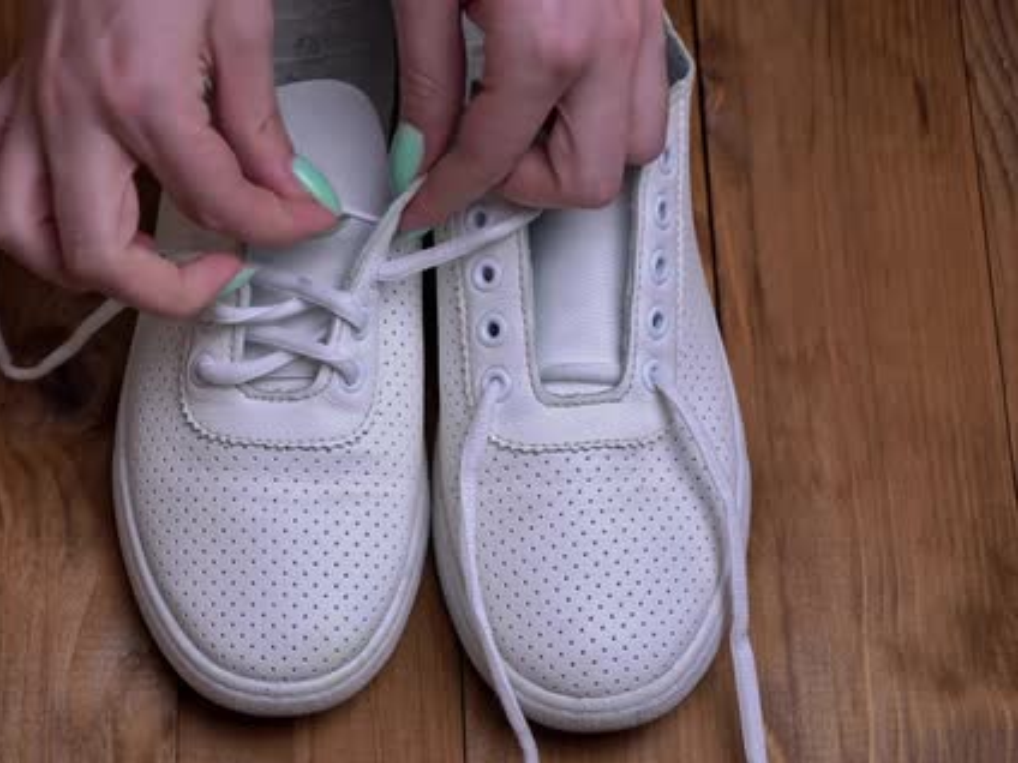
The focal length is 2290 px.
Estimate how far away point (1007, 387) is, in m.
0.776
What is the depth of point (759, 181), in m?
0.801
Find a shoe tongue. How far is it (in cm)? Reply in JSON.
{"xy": [358, 190], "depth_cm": 72.5}
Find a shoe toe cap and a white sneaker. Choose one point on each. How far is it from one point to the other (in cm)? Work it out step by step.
Shoe toe cap: pixel (601, 581), depth ≈ 70.9 cm
White sneaker: pixel (279, 445), depth ≈ 71.3 cm
Difference across the image ≈ 10.8 cm
Depth difference = 71.3 − 70.9 = 0.4 cm
Distance = √(difference across the image² + depth difference²) = √(10.8² + 0.4²) = 10.8 cm
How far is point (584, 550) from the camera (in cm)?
71.1
